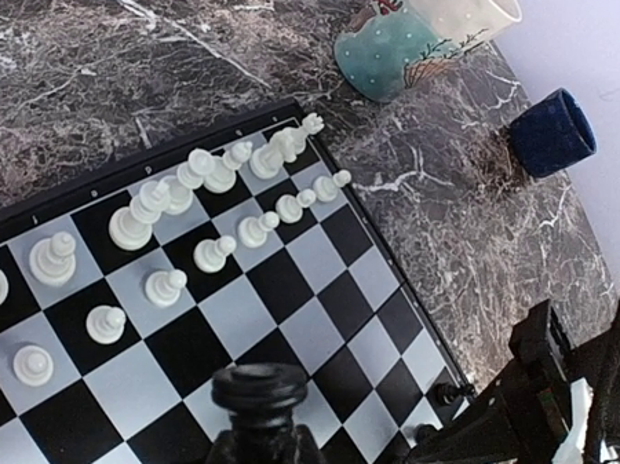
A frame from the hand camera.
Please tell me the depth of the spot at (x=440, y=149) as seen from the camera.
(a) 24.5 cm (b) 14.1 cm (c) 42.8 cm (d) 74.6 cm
c
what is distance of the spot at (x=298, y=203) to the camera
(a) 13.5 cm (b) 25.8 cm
b
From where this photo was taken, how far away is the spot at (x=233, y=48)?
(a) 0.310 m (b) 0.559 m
a
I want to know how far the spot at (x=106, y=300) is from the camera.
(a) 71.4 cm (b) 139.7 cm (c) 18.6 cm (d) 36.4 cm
c
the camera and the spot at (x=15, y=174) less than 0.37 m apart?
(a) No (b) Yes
b
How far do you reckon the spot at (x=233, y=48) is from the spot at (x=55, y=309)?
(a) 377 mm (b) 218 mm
b
